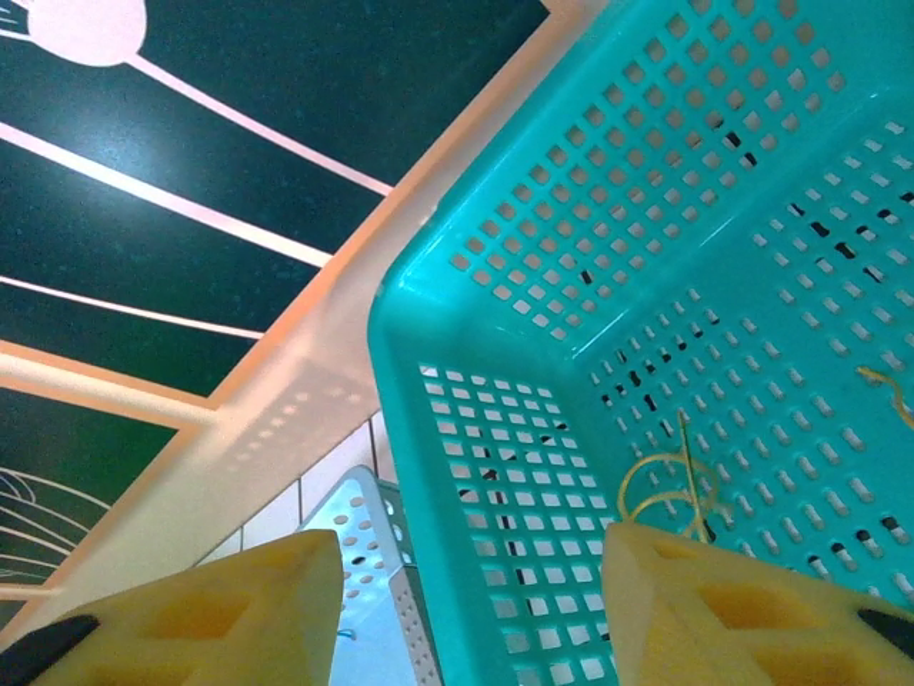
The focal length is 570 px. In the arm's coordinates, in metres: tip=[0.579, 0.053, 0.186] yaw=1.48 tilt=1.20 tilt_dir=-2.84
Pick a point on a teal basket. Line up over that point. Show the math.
Teal basket: at (680, 235)
Spot straight below the gripper: (813, 632)
Offset right in the image ≈ 0.004 m
Offset up in the image ≈ 0.166 m
Image right, in the arm's axes = (cos(yaw), sin(yaw)) = (cos(1.48), sin(1.48)) = (0.091, 0.996)
Image up, in the arm's axes = (-sin(yaw), cos(yaw)) = (-0.996, 0.091)
Move = offset right * image right + offset up * image up = 0.004 * (0.091, 0.996) + 0.166 * (-0.996, 0.091) = (-0.165, 0.019) m
New position = tip + move = (0.579, 0.053) + (-0.165, 0.019) = (0.414, 0.072) m
Length of the move = sqrt((-0.165)^2 + 0.019^2) = 0.166 m
Already lined up (within 0.02 m)? 0.166 >= 0.02, so no
